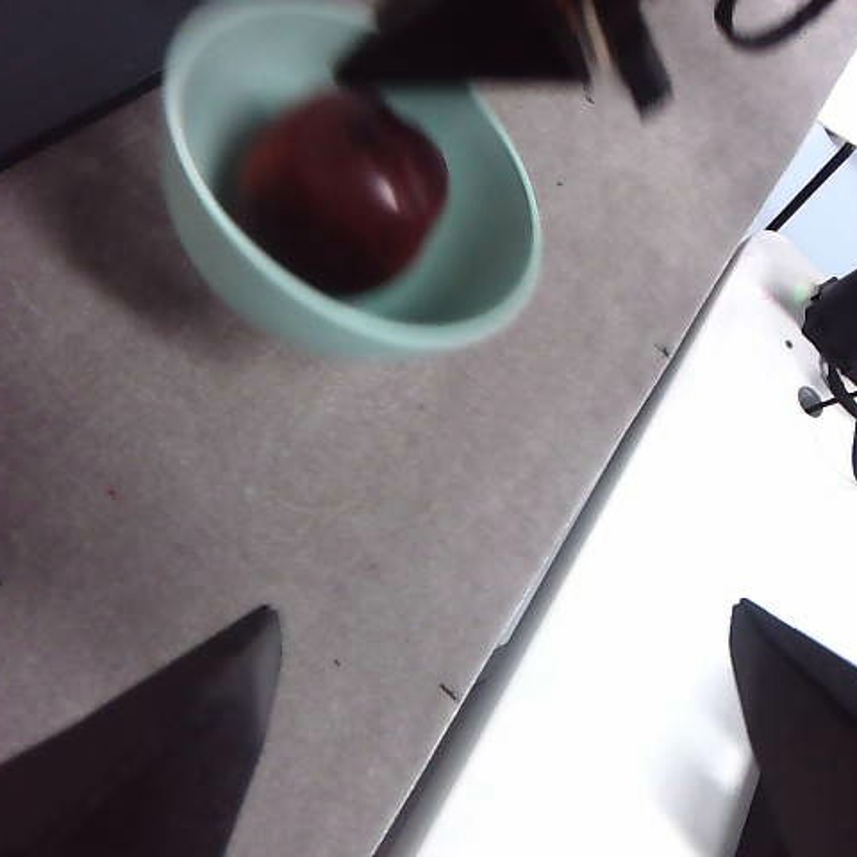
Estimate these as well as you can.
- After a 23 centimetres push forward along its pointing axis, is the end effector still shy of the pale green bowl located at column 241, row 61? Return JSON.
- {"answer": false}
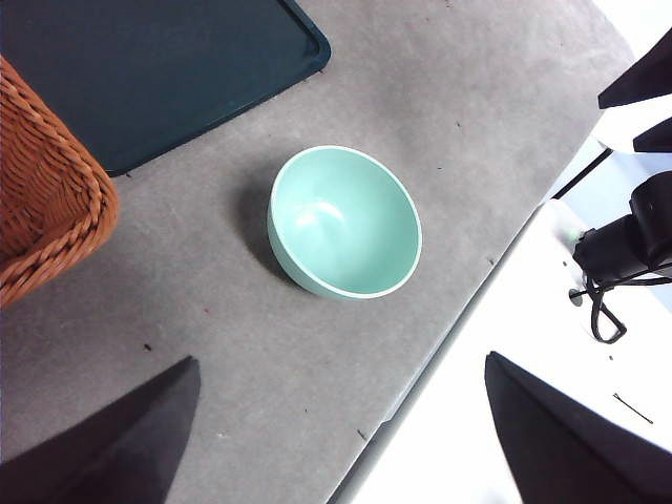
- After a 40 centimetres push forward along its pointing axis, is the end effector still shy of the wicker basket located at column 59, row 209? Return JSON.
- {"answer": false}
